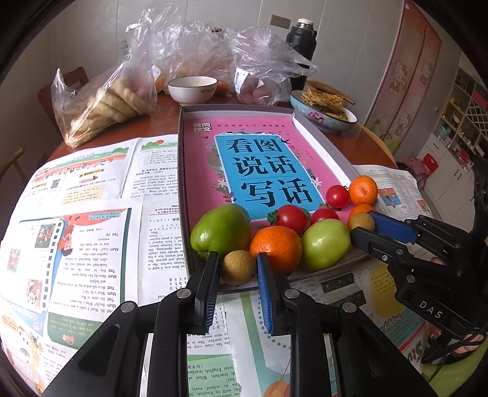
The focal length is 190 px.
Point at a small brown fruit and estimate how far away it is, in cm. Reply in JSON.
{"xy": [238, 268], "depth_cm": 11.2}
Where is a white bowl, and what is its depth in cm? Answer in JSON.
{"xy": [192, 88], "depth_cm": 31.8}
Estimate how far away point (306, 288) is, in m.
0.158
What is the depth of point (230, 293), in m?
0.120
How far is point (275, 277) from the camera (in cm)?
9.6
